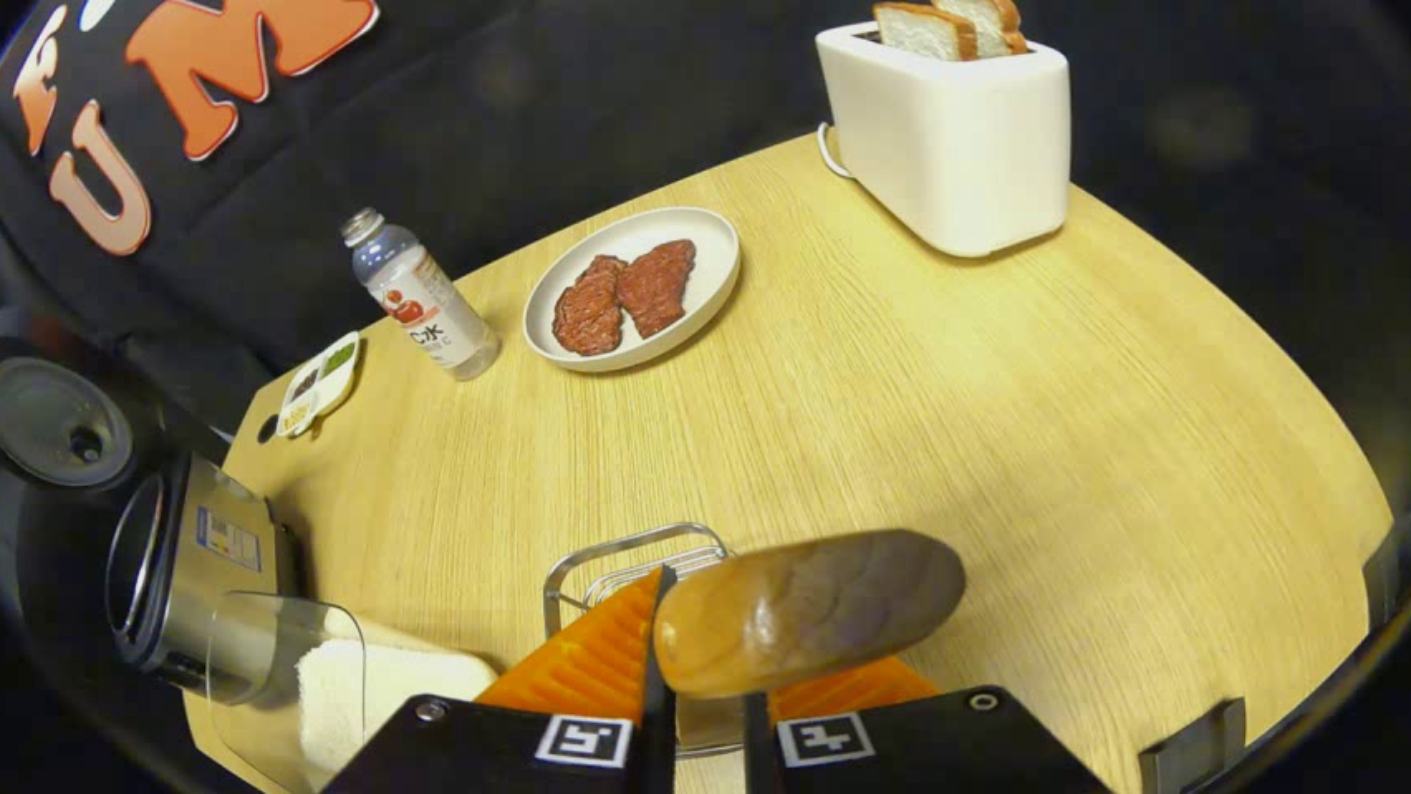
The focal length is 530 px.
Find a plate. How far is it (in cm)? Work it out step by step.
Position in the image: (661, 226)
Endpoints: (528, 343), (737, 239)
Apparent size = √((737 - 528)² + (343 - 239)²) = 233 px
True size ≈ 20.6 cm
Distance = focal length × true size / apparent size = 530 × 20.6 / 233 = 46.9 cm
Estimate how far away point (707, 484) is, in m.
0.294
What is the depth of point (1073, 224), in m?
0.324
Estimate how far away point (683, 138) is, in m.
0.589
